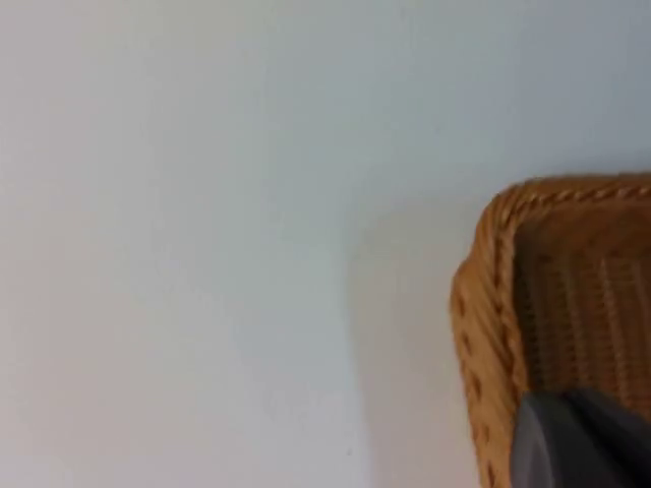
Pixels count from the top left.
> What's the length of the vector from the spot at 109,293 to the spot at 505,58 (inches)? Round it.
9 inches
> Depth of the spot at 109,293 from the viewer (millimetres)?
246 millimetres
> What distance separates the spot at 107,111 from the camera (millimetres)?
249 millimetres
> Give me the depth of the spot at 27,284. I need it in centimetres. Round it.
24 centimetres
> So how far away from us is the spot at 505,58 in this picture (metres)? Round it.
0.32 metres
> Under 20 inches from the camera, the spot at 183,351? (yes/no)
yes
